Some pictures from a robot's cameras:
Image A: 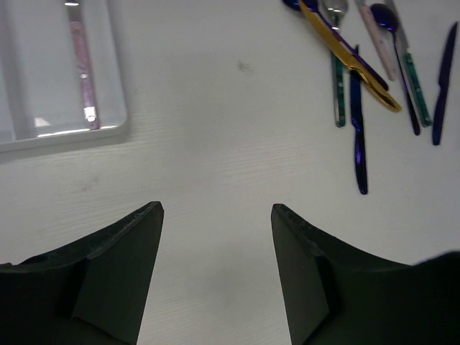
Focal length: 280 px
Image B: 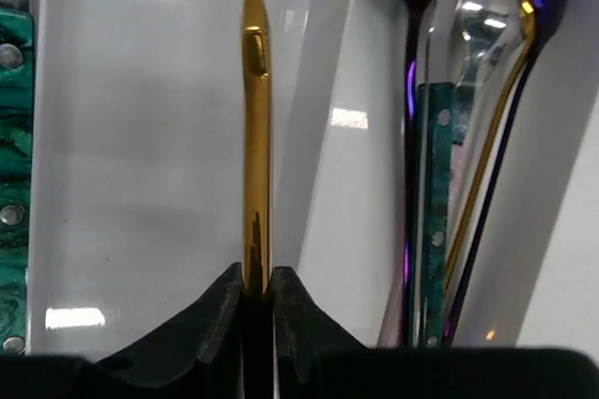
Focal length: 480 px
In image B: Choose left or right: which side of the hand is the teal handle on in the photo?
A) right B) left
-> B
